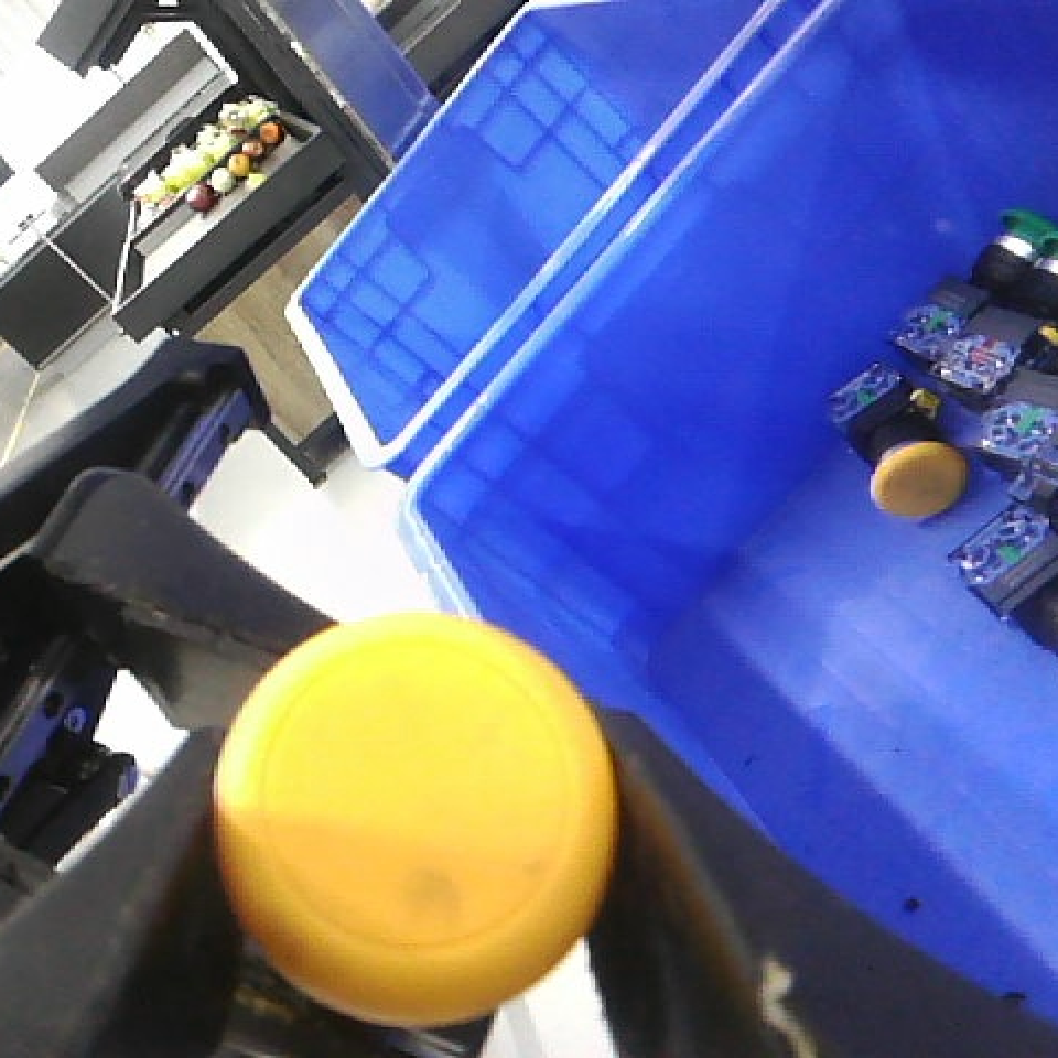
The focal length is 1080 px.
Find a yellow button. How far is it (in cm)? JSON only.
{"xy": [417, 818], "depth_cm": 9.4}
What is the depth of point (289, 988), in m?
0.127
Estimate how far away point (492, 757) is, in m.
0.098
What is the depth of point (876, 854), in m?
0.406
